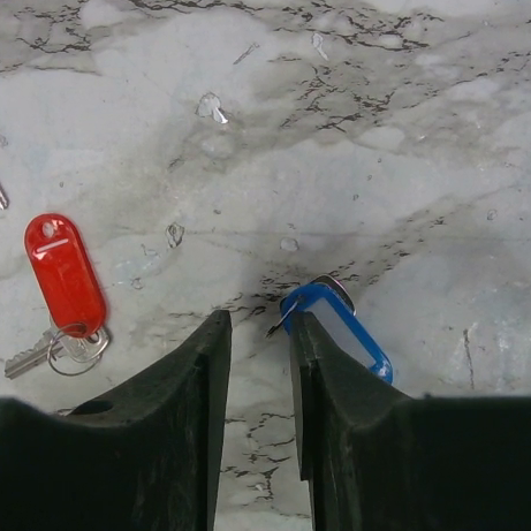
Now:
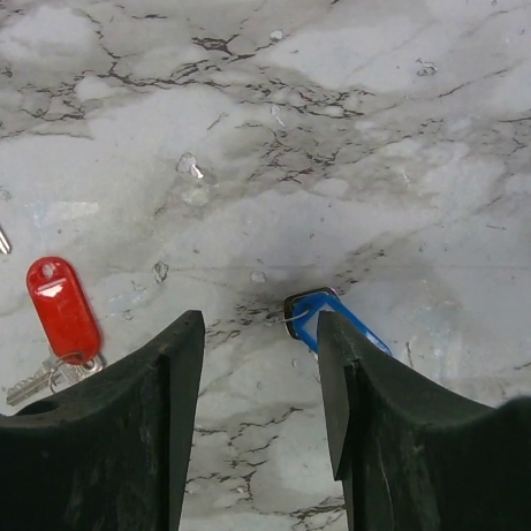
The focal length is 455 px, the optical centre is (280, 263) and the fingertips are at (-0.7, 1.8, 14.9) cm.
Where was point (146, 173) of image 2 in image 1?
[161, 117]
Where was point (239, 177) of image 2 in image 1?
[270, 124]
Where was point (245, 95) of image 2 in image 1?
[282, 20]
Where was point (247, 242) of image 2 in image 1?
[277, 203]
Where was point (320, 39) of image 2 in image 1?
out of view
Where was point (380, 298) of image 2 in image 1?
[435, 276]
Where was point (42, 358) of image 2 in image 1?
[42, 329]
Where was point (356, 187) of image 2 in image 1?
[413, 138]
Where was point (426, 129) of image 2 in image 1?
[508, 65]
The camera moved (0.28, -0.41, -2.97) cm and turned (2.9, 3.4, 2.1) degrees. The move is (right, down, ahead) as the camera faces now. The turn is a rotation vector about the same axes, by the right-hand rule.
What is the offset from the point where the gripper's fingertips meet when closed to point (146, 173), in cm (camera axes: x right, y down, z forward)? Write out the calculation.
In image 1: (161, 117)
Lens distortion: small
With the camera's turn undone = (161, 117) rotated by (-2.9, -3.4, -2.1) degrees = (129, 145)
Parallax in y = 145 - 173 = -28 px
Pixels from centre = 145 - 263 = -118 px
Depth = (focal length × move down - pixels from centre × move ahead) / parallax = (455 × (-0.41) - (-118) × (-2.97)) / (-28) = (-186.55 - 350.46) / (-28) = -537.01 / (-28) = 19.2 cm
Right of the camera = (x - centre x) × depth / focal length = (146 - 280) × 19.2 / 455 = -5.7 cm
Down from the camera = (y - centre y) × depth / focal length = (173 - 263) × 19.2 / 455 = -3.8 cm
From the fingertips = (right, down, depth) - fingertips = (-5.7, -3.8, 19.2) - (-0.7, 1.8, 14.9) = (-5.0, -5.6, 4.3) cm
Between the fingers? no
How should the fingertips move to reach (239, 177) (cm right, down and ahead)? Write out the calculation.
In image 1: (270, 124)
Lens distortion: small
With the camera's turn undone = (270, 124) rotated by (-2.9, -3.4, -2.1) degrees = (239, 149)
Parallax in y = 149 - 177 = -28 px
Pixels from centre = 149 - 263 = -114 px
Depth = (focal length × move down - pixels from centre × move ahead) / parallax = (455 × (-0.41) - (-114) × (-2.97)) / (-28) = (-186.55 - 338.58) / (-28) = -525.13 / (-28) = 18.8 cm
Right of the camera = (x - centre x) × depth / focal length = (239 - 280) × 18.8 / 455 = -1.7 cm
Down from the camera = (y - centre y) × depth / focal length = (177 - 263) × 18.8 / 455 = -3.6 cm
From the fingertips = (right, down, depth) - fingertips = (-1.7, -3.6, 18.8) - (-0.7, 1.8, 14.9) = (-1.0, -5.4, 3.9) cm
Between the fingers? no
